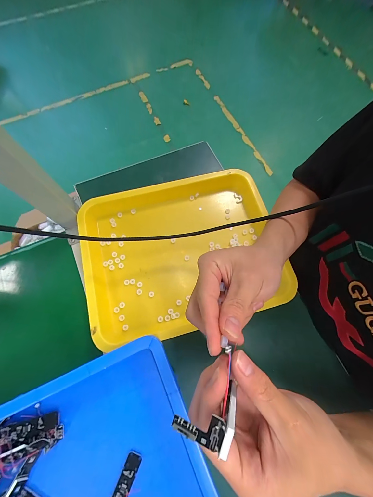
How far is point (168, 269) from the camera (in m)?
0.329
